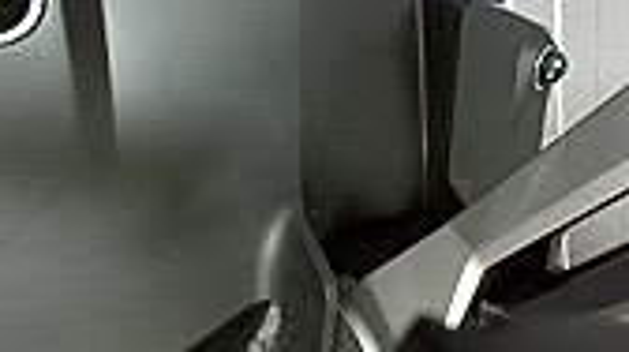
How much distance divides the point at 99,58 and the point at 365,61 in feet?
0.75

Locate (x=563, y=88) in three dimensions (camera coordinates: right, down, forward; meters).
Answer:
(0.659, -0.254, 0.866)

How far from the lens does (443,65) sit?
34.9 centimetres

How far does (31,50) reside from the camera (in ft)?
0.49

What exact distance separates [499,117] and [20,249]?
45.2 centimetres

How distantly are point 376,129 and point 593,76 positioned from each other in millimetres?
797

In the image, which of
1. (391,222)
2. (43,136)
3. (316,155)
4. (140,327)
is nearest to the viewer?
(43,136)

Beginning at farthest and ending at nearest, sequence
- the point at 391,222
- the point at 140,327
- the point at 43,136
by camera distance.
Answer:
1. the point at 391,222
2. the point at 140,327
3. the point at 43,136

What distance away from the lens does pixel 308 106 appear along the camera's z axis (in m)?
0.29

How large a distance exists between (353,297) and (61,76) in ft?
0.73

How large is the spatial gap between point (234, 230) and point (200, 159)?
2.19 inches

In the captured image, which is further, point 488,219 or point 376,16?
point 376,16

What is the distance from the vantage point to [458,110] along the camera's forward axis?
0.35 meters

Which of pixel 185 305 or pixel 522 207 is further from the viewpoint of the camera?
pixel 185 305

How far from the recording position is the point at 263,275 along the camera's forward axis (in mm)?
251

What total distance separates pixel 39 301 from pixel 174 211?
0.268 ft

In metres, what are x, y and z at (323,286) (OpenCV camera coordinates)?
(0.010, 0.071, 0.238)

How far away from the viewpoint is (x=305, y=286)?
24.7 cm

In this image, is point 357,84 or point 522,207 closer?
point 522,207

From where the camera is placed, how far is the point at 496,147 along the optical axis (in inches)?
15.99

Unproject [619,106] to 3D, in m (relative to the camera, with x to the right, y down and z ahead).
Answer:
(0.123, -0.031, 0.132)

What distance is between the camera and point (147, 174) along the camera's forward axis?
0.20 metres

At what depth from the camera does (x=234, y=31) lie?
20.6 centimetres
